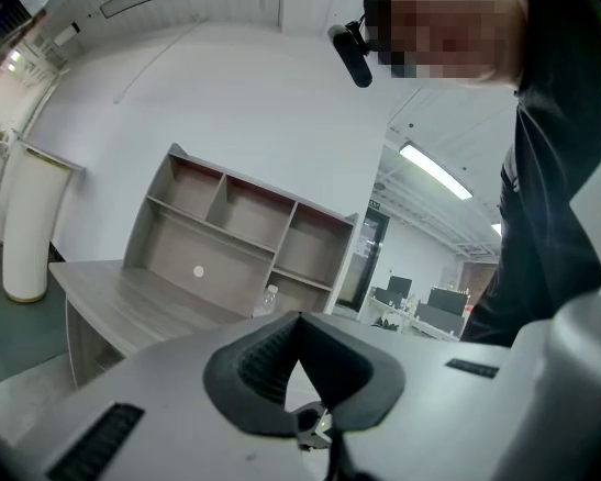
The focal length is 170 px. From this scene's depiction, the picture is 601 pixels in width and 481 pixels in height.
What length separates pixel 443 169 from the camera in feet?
4.563

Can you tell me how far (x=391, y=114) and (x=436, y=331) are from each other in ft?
8.819

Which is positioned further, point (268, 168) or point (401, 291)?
point (401, 291)

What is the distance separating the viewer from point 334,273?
25.72 inches

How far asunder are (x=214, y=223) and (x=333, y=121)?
81.5 cm

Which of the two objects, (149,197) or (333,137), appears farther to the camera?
(333,137)

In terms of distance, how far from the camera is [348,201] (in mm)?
780

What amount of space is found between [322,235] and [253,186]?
0.365 metres

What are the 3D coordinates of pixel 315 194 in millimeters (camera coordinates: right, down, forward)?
(72, -214, 756)

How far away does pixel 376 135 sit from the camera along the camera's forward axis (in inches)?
32.53

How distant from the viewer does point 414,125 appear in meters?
1.498

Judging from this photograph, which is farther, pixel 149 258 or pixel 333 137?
pixel 333 137

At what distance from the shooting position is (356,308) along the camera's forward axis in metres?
3.553

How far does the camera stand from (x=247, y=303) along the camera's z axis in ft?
2.288

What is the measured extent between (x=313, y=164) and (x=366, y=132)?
0.409 meters

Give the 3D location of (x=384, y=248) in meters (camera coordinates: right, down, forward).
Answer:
(1.908, 0.197, 3.568)

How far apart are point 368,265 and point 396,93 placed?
3232 mm

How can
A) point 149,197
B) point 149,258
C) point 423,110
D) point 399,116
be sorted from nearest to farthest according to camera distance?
point 149,197
point 149,258
point 423,110
point 399,116

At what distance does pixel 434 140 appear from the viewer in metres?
1.533

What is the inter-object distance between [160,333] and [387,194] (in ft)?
12.458

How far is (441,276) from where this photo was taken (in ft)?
12.153

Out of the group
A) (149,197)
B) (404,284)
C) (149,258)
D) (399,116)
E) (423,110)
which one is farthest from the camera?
(404,284)

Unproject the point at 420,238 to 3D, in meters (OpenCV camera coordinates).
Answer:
(3.013, -0.022, 3.665)
